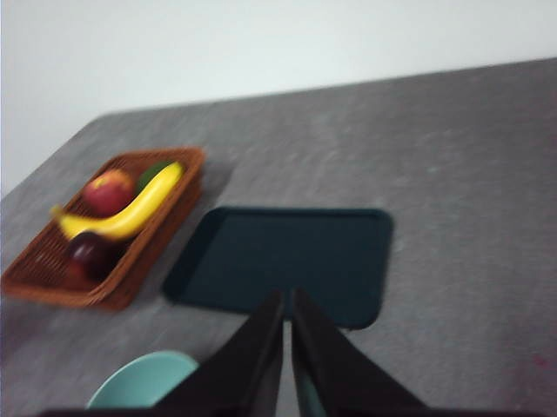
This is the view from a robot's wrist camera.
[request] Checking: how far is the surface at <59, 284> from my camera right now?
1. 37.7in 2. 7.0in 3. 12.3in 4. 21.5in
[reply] 4. 21.5in
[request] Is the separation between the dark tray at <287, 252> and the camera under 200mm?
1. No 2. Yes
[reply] 1. No
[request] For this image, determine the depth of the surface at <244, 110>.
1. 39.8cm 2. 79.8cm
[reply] 2. 79.8cm
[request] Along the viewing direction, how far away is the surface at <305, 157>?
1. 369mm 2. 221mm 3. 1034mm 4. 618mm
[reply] 4. 618mm
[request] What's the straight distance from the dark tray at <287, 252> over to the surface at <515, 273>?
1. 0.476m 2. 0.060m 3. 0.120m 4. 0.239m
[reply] 4. 0.239m
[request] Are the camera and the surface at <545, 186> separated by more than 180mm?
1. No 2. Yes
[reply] 2. Yes
